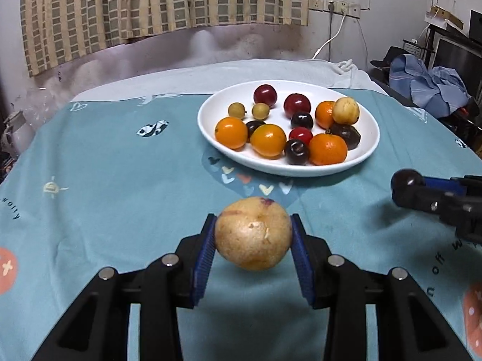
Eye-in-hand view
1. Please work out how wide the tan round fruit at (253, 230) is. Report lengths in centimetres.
Approximately 3.8 cm.
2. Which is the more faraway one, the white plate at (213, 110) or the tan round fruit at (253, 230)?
The white plate.
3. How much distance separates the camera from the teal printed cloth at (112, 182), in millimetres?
Approximately 228 mm.
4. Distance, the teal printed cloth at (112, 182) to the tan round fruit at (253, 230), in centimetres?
Approximately 21.5 cm.
